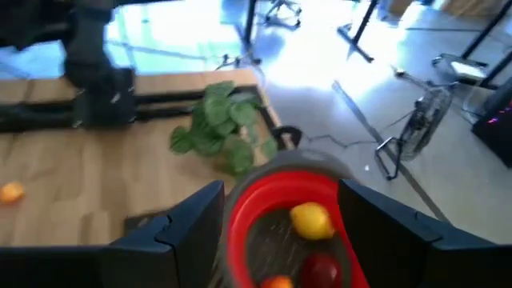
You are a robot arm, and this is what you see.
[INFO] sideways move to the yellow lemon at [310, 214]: Right: 2.0 inches.
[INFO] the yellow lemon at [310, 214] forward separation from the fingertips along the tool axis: 6.9 inches.
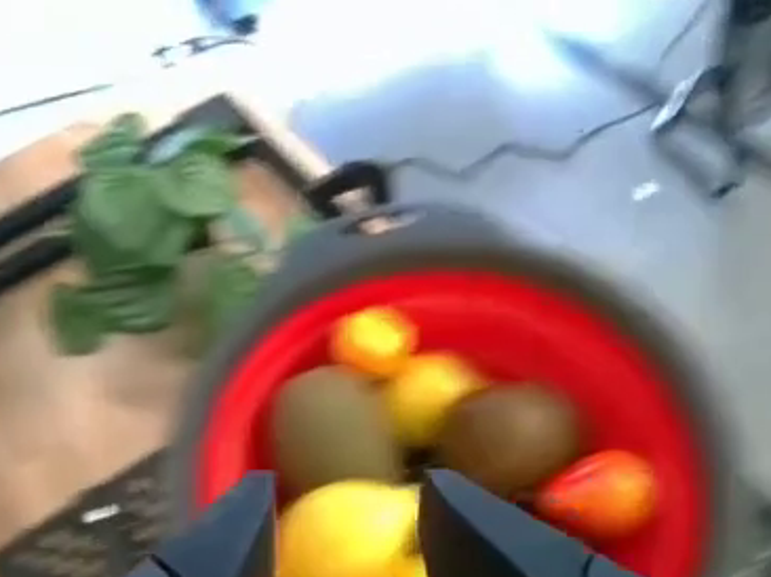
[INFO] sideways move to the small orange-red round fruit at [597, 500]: Right: 3.9 inches.
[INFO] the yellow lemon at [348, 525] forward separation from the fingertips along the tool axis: 4.5 inches.
